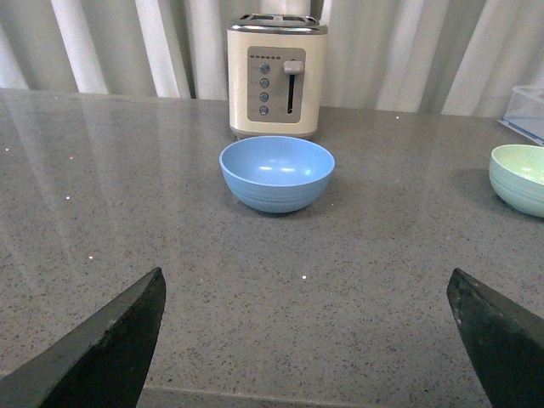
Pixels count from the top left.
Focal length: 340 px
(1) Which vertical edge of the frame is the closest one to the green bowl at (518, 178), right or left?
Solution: right
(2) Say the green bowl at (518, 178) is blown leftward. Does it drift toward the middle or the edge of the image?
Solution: the middle
